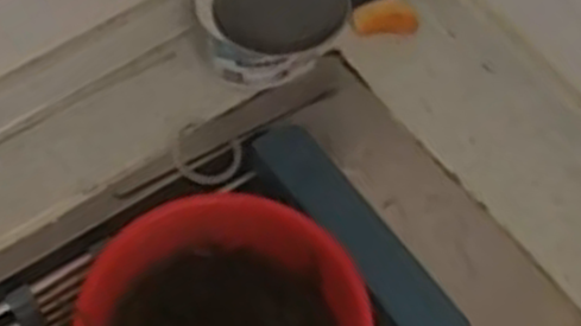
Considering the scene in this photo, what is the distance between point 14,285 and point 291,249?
0.182 m

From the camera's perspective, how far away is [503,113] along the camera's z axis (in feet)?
2.170

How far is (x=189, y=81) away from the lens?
0.669m

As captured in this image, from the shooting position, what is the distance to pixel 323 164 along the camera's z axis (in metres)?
0.636

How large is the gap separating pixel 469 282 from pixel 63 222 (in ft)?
0.865

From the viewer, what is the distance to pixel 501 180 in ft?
2.093

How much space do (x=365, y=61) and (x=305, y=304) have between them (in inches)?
7.36

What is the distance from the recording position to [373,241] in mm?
610

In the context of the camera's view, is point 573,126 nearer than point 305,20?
No

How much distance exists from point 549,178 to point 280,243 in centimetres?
18.3

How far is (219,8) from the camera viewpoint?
611 mm

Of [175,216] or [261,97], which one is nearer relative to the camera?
[175,216]

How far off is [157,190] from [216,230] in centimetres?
4.9

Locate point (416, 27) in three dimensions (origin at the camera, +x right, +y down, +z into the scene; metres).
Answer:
(0.091, -0.098, 0.696)

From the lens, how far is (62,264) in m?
0.595

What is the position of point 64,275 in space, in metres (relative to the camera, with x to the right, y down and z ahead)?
(-0.147, 0.073, 0.598)

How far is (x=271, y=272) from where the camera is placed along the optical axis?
62.5 centimetres

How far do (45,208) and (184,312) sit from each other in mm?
115

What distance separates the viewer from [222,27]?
606 millimetres

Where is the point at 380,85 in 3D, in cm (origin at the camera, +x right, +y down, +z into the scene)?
(6.4, -5.5, 68.2)
